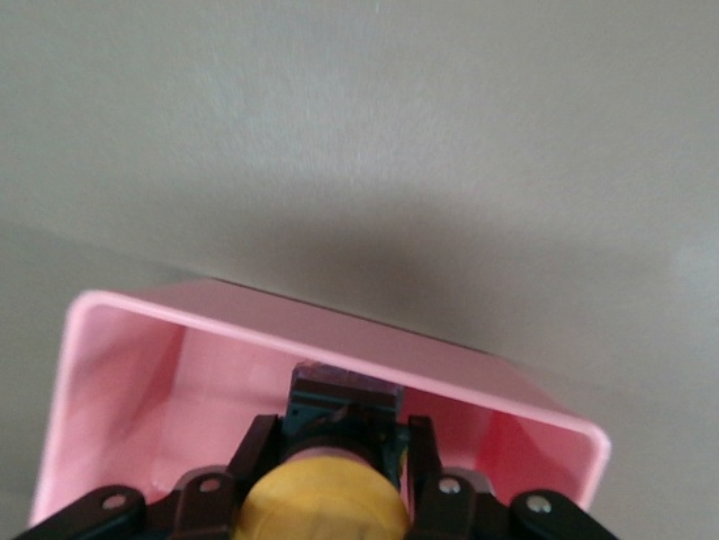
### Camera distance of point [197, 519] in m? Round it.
Point [197, 519] sits about 0.11 m away.

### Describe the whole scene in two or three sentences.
A black gripper with a round yellow part in the middle reaches toward a pink, rounded-corner container. The container sits on a plain grey surface, with a soft dark shadow beside it.

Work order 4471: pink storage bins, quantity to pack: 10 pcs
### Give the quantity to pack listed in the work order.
10 pcs

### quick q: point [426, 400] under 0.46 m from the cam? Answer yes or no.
Yes

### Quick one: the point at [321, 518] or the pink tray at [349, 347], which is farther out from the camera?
The pink tray is more distant.

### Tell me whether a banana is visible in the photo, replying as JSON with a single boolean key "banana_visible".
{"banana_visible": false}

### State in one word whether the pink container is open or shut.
Open

